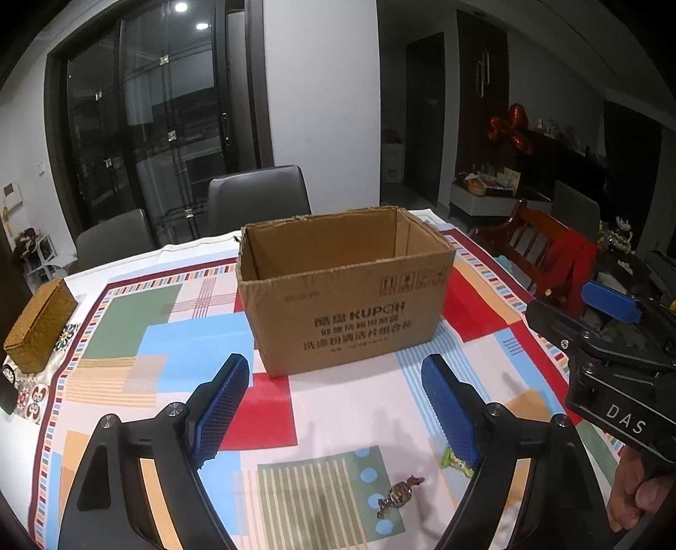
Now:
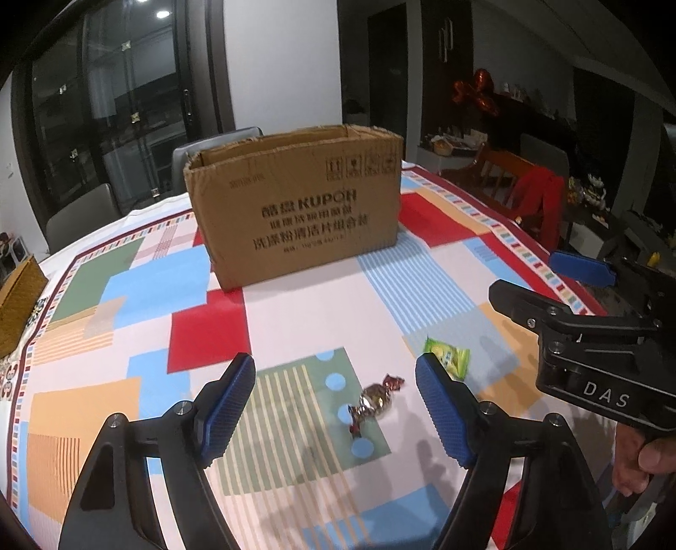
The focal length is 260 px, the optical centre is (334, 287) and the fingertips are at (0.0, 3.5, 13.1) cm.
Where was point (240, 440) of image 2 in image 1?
[286, 515]
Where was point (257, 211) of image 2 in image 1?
[310, 321]
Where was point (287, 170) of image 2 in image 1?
[343, 288]
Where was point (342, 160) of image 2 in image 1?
[396, 277]
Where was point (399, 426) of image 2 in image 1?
[416, 513]
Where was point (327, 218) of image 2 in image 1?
[374, 325]
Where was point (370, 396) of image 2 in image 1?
[396, 492]
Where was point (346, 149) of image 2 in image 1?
[402, 267]
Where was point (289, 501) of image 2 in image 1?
out of view
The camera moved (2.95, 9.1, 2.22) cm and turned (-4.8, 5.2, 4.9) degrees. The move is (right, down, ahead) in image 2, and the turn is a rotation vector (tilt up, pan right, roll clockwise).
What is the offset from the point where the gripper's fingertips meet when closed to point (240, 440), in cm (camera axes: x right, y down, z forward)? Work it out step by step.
Match in image 1: (286, 515)
Lens distortion: too large to triangulate
Estimated depth ≈ 17.2 cm
Right of the camera ≈ -7.5 cm
Down from the camera ≈ 12.2 cm
From the fingertips = (right, down, depth) - fingertips = (-7.5, 12.2, 17.2) - (0.0, 3.5, 13.1) = (-7.5, 8.7, 4.1) cm
Is that point where the fingertips would close? no
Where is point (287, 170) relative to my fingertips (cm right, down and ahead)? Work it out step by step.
Match in image 1: (343, 288)
Lens distortion: too large to triangulate
Estimated depth ≈ 22.6 cm
Right of the camera ≈ -4.5 cm
Down from the camera ≈ -11.1 cm
From the fingertips = (right, down, depth) - fingertips = (-4.5, -11.1, 22.6) - (0.0, 3.5, 13.1) = (-4.5, -14.6, 9.5) cm
Is that point where the fingertips would close? no
